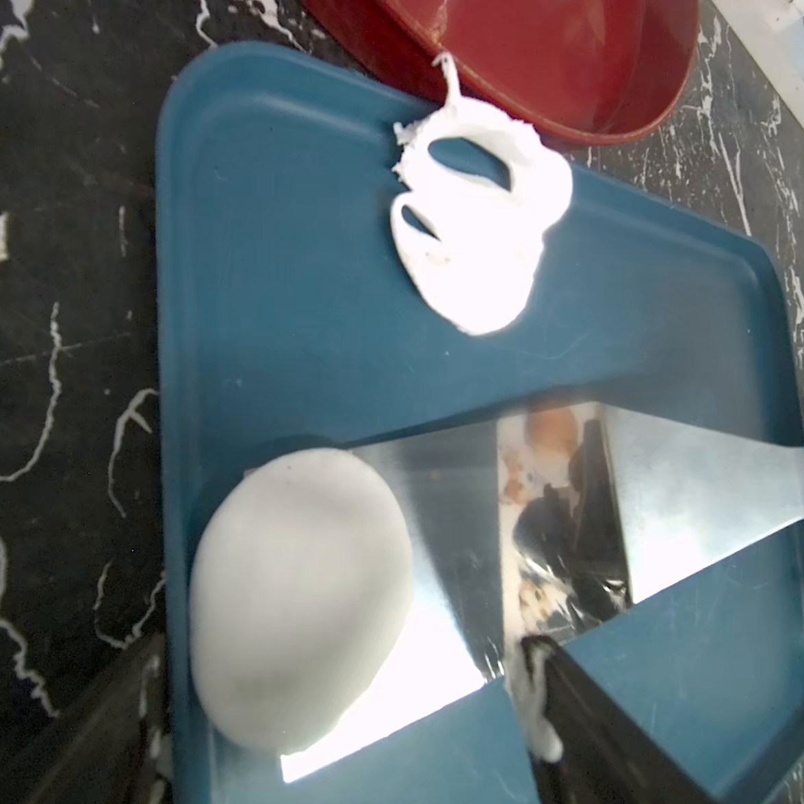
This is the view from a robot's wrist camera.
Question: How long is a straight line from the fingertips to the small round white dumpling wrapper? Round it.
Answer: 2 cm

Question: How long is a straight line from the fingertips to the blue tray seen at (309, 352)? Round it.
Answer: 7 cm

